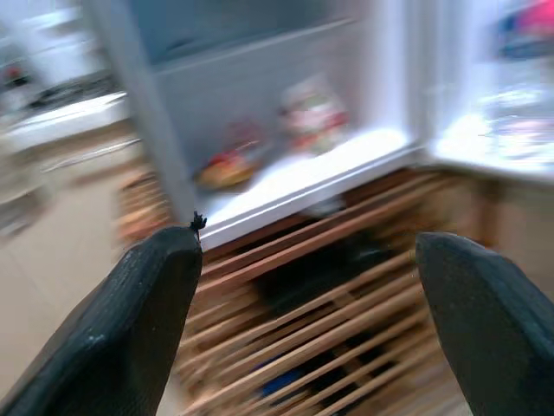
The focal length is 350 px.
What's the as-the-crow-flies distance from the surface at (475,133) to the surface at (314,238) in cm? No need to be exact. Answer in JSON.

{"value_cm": 26}

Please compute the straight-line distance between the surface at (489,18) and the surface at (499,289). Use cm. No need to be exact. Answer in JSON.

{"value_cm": 46}

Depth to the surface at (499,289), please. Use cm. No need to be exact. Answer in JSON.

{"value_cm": 7}

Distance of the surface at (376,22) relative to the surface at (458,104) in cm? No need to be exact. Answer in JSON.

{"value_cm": 17}

